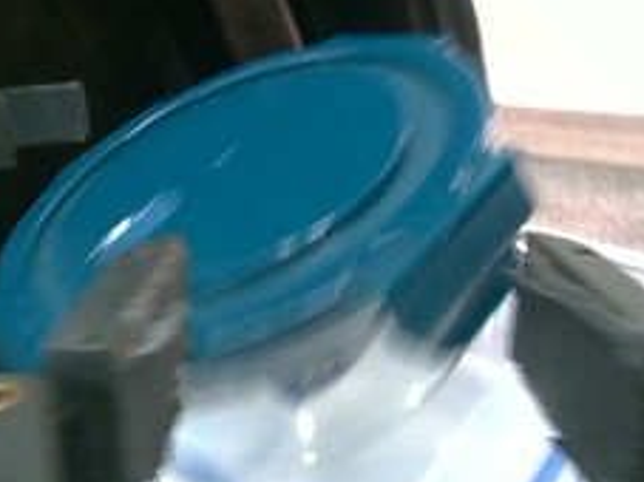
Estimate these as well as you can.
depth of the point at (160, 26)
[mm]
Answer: 908mm.
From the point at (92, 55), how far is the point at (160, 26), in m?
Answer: 0.108m.
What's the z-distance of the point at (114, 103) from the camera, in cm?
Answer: 92.3cm.
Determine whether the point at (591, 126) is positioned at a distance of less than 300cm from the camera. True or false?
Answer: True.
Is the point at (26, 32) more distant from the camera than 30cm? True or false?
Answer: True.
